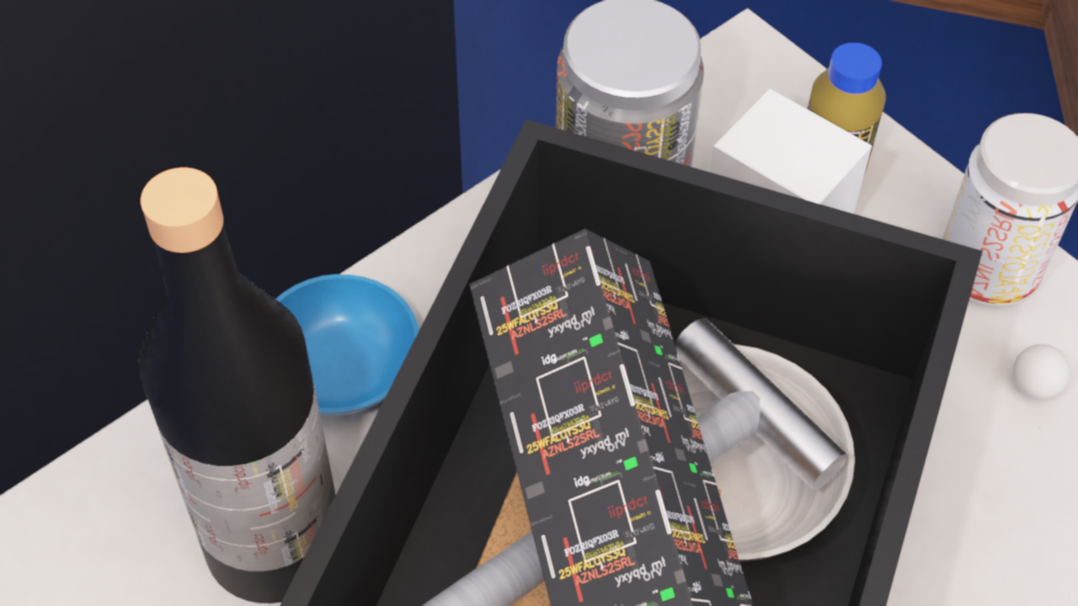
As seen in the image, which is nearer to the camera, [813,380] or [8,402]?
[813,380]

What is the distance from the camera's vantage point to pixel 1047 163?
905 millimetres

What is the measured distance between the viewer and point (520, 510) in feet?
2.679

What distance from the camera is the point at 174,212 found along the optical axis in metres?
0.640

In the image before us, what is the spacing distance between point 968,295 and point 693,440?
0.178 meters

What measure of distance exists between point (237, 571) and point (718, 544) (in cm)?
25.7

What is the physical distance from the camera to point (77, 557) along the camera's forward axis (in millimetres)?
884

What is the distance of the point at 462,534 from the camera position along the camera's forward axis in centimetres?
89.1

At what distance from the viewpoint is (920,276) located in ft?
2.876

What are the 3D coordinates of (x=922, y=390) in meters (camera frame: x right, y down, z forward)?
(0.192, 0.044, 0.809)

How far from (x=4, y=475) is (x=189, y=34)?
1.586 feet

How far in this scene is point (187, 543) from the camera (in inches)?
35.03

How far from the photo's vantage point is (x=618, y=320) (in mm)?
757

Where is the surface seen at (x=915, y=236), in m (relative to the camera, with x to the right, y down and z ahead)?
(0.201, -0.036, 0.866)

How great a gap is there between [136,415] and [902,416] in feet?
1.457

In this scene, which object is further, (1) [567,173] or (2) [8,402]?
(2) [8,402]

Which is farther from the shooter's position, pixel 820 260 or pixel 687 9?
pixel 687 9
